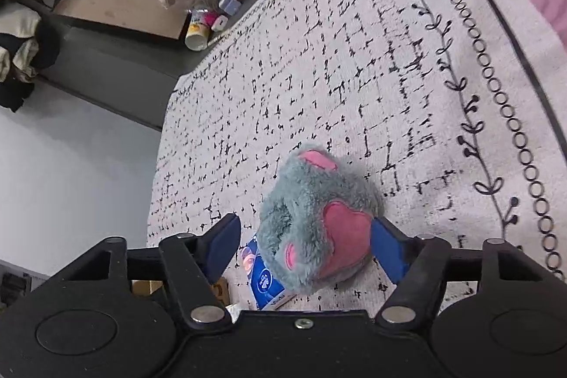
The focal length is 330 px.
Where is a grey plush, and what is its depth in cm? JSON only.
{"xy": [290, 213], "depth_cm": 19.4}
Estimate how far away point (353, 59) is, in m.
0.293
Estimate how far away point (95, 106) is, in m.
1.413
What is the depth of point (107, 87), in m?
1.333
